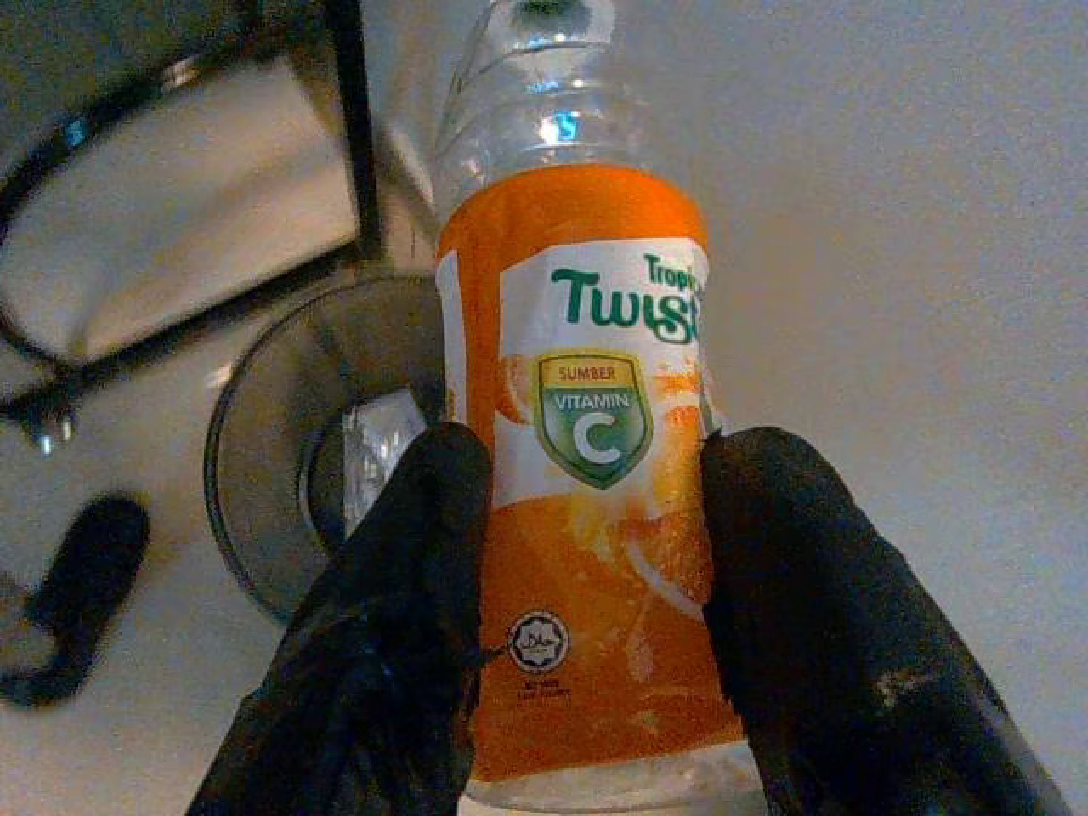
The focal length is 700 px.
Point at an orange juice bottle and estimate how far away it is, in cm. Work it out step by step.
Location: (572, 272)
Edge pixels: (449, 411), (707, 395)
Apparent size = √((707 − 449)² + (411 − 395)²) = 258 px
True size ≈ 4.2 cm
Distance = focal length × true size ÷ apparent size = 700 × 4.2 ÷ 258 = 11.4 cm
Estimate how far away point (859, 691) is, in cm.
6.0
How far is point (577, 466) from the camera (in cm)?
9.8
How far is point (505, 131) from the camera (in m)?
0.130
